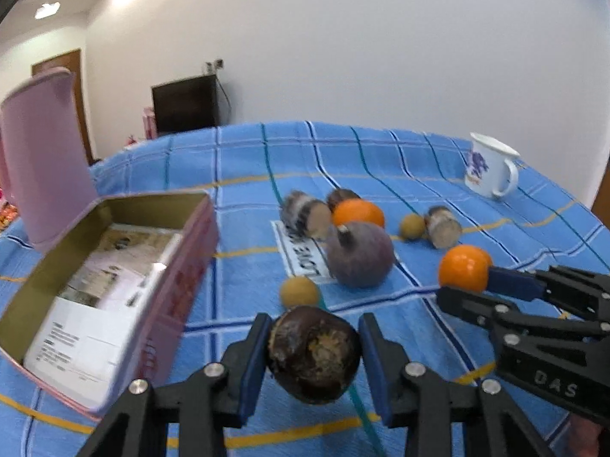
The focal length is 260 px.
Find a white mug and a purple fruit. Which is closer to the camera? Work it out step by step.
White mug: pixel (492, 167), depth ≈ 34.5 cm
Purple fruit: pixel (361, 258), depth ≈ 17.6 cm
Comparison: 17.6 < 34.5
Closer to the camera: purple fruit
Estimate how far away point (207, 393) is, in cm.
6.5
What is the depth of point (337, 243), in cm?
18.3
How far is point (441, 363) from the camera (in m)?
0.142
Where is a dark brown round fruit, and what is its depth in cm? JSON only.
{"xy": [314, 349], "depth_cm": 9.5}
